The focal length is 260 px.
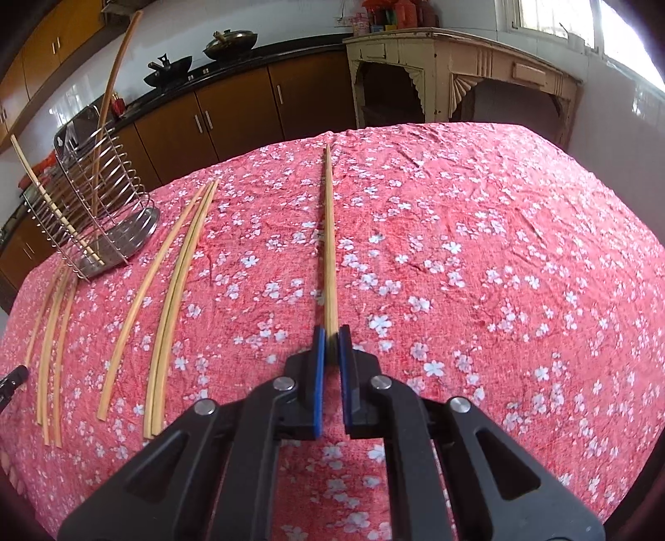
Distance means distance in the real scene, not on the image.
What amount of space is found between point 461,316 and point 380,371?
6.8 cm

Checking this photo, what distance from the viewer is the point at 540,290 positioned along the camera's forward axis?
0.128 meters

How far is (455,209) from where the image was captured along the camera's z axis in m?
0.189

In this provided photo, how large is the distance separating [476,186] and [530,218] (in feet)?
0.207

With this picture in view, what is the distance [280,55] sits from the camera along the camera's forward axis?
2.867ft

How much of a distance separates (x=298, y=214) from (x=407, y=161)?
13.8 cm

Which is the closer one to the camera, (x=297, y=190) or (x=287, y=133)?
(x=297, y=190)

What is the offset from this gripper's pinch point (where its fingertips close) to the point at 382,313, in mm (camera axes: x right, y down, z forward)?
(27, -14, 7)

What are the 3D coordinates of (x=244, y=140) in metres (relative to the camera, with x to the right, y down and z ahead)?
(-0.460, -0.692, 1.162)

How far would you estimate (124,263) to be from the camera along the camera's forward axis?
202mm

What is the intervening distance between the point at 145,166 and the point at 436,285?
1534 mm

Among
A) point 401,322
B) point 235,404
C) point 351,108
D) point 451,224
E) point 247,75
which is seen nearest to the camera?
point 235,404

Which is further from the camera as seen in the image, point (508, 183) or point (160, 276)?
point (508, 183)

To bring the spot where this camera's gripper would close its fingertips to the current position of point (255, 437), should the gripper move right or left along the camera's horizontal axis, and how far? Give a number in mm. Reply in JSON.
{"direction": "left", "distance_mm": 21}

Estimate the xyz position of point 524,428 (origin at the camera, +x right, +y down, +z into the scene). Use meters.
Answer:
(0.095, 0.077, 0.080)

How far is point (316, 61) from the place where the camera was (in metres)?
0.937

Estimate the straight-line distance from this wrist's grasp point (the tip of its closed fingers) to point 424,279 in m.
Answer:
0.066

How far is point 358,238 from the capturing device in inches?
6.98

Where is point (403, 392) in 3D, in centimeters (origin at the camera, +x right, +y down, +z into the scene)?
(2.3, 3.8, 7.3)

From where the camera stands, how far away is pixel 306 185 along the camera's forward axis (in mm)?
234

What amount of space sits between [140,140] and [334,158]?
1.338 m

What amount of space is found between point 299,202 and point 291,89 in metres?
1.181

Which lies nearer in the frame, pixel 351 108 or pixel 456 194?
pixel 456 194

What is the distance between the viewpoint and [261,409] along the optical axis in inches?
2.60

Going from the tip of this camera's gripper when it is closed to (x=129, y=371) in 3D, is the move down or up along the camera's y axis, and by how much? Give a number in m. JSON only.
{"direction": "down", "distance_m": 0.032}

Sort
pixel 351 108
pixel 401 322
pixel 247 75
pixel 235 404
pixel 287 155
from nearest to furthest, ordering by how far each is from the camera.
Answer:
1. pixel 235 404
2. pixel 401 322
3. pixel 287 155
4. pixel 247 75
5. pixel 351 108

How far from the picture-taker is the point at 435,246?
16.4cm
